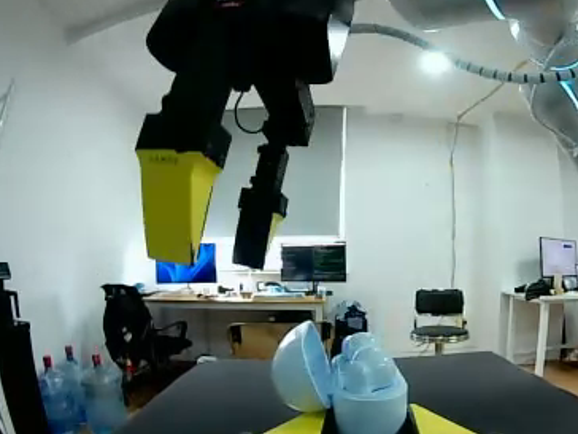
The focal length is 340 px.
[request] Range to the point at <216, 377>? No need to be exact.
[reply] 0.6 meters
[request] What's the distance from my viewpoint to the point at <448, 309>? No need to be exact.
[reply] 1.8 meters
[request] So how far away from us is the point at <221, 320> in this picture? No need to be exact.
[reply] 2.7 meters
